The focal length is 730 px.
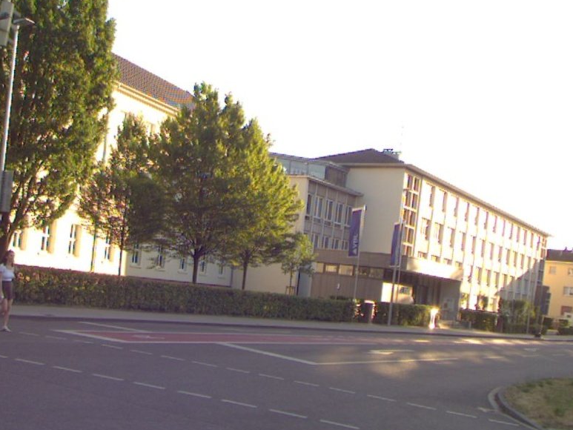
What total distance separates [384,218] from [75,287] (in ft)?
156

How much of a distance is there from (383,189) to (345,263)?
15.9 metres

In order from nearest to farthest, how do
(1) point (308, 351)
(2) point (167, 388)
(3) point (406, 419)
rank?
(2) point (167, 388) → (3) point (406, 419) → (1) point (308, 351)

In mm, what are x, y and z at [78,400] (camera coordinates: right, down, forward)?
(-2484, 2124, 8385)

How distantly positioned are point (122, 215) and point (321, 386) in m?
22.4

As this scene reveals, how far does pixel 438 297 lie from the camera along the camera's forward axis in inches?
2534

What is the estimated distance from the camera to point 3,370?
32.4 ft

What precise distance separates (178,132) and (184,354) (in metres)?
24.1

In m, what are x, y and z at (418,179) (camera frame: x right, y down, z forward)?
(12.38, -3.17, 72.21)

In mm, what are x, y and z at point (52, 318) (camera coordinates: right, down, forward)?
(-7037, 2971, 21178)

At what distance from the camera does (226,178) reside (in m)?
37.6

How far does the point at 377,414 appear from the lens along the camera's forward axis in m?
11.2

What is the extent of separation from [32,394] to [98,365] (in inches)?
134

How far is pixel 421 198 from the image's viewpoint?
239 ft

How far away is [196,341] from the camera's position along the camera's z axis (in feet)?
62.6

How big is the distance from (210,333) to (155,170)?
1727cm

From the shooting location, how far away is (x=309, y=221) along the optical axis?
6516 cm

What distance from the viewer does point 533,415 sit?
1373cm

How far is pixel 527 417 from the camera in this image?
532 inches

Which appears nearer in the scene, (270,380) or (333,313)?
(270,380)

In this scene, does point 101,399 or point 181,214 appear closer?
point 101,399

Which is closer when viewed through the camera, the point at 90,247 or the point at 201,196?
the point at 201,196

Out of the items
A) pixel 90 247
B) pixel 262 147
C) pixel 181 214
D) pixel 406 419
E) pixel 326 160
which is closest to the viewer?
pixel 406 419
